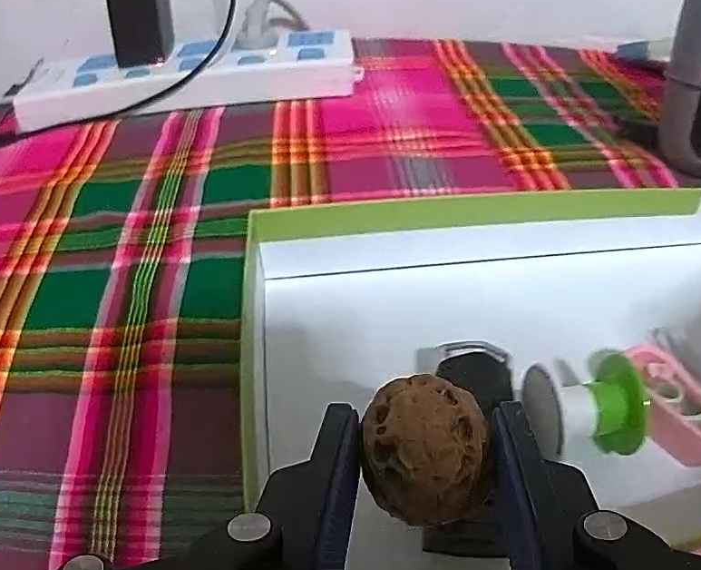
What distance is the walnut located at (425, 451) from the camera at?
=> 10.4 cm
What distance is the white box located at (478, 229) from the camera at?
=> 22.2 cm
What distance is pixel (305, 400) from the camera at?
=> 18.7 cm
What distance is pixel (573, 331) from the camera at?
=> 20.6 cm
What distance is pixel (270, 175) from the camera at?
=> 29.3 cm
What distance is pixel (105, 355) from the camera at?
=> 20.4 cm
